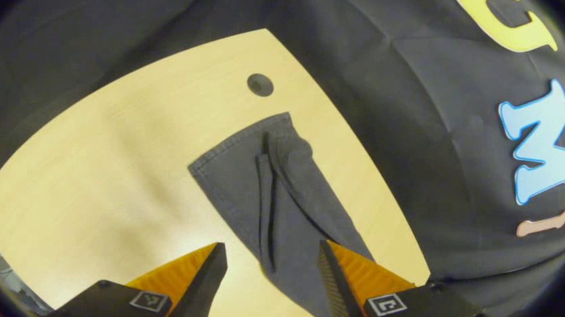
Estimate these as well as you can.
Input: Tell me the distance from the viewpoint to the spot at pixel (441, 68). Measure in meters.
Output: 0.410 meters
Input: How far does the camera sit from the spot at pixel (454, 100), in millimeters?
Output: 426 millimeters
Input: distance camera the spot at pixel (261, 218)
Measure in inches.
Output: 13.6 inches
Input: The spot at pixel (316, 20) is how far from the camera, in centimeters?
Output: 55.4 centimeters
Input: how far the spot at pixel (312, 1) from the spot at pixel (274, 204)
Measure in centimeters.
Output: 69.0 centimeters
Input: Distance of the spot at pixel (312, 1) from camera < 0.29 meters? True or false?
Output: false
